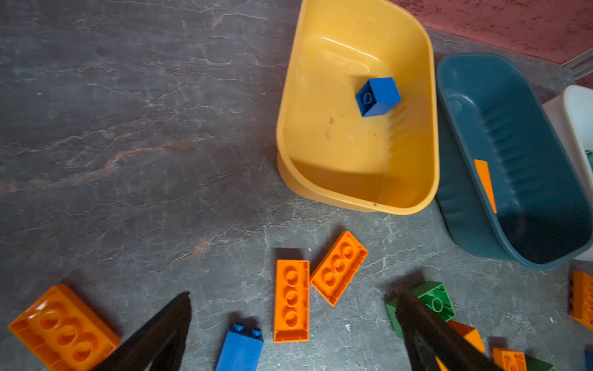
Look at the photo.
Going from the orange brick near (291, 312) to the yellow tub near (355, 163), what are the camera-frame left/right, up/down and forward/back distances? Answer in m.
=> 0.08 to the right; 0.13 up; 0.07 forward
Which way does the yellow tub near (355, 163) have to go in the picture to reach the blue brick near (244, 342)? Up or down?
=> down
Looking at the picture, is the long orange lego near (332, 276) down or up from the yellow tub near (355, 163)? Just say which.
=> down
